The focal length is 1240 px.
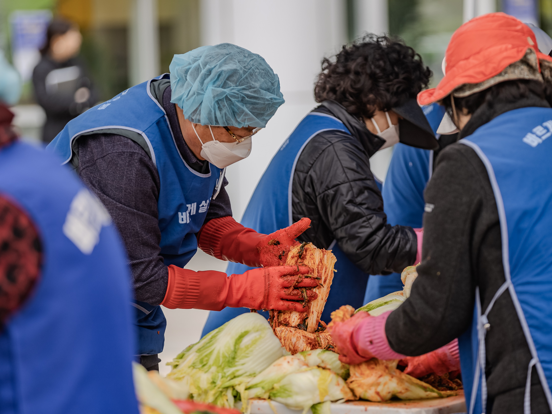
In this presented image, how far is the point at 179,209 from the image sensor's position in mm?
5000

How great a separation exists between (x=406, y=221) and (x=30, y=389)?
17.2ft

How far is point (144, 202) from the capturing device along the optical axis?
4.61m

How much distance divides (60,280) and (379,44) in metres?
4.23

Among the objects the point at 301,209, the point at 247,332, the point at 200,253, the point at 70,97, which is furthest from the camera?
the point at 200,253

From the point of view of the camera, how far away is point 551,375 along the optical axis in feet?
10.9

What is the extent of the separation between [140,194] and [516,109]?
60.9 inches

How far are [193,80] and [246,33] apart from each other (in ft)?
25.4

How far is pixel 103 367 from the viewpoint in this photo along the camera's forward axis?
242cm

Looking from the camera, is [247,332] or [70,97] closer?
[247,332]

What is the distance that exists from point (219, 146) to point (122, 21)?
14090mm

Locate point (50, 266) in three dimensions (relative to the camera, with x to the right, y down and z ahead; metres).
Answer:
(-0.39, 0.10, 2.15)

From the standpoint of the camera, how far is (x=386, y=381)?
414cm

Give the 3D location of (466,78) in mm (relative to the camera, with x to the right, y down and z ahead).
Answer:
(562, -380, 3672)

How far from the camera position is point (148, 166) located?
15.3ft

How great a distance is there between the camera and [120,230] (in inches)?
178

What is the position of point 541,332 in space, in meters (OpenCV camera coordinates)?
(0.71, 0.34, 3.33)

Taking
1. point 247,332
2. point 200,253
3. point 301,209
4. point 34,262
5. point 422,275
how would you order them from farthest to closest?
point 200,253
point 301,209
point 247,332
point 422,275
point 34,262

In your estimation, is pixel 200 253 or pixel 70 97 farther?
pixel 200 253

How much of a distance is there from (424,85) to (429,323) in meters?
2.90

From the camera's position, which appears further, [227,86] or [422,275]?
[227,86]

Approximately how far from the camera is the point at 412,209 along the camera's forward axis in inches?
286

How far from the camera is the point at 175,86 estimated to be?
5047 millimetres
